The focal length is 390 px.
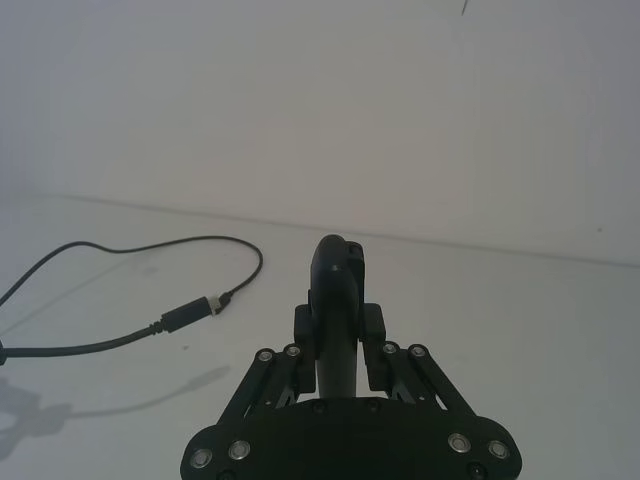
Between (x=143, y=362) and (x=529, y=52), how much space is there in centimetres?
58.1

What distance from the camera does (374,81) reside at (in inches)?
21.93

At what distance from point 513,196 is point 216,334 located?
47.0 cm

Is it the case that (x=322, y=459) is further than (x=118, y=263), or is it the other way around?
(x=118, y=263)

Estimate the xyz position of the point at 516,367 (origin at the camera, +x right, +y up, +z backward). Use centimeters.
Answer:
(19.8, -13.0, -39.6)

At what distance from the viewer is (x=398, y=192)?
2.083ft

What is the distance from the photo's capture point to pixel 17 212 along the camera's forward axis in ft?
2.207

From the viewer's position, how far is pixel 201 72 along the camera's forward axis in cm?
61.1

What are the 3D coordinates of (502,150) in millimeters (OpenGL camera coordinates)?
(260, 129, -564)

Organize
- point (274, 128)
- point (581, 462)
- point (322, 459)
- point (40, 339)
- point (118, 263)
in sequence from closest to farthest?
point (322, 459) → point (581, 462) → point (40, 339) → point (118, 263) → point (274, 128)

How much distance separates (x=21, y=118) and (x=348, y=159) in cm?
62.7

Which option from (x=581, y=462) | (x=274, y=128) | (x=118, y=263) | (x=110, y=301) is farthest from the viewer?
(x=274, y=128)

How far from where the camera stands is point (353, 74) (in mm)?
559

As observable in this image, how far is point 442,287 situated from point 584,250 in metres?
0.272

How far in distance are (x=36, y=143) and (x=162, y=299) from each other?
1.715ft

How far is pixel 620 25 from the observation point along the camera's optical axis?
1.520 ft

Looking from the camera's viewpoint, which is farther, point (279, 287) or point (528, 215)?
point (528, 215)

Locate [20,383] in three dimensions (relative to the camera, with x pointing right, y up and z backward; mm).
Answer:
(-276, -131, -356)

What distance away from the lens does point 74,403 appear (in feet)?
1.119

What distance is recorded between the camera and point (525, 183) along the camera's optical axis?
57.9 cm

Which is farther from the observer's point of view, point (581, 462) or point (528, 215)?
point (528, 215)

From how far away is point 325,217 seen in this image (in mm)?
689

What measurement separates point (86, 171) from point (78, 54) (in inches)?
8.54
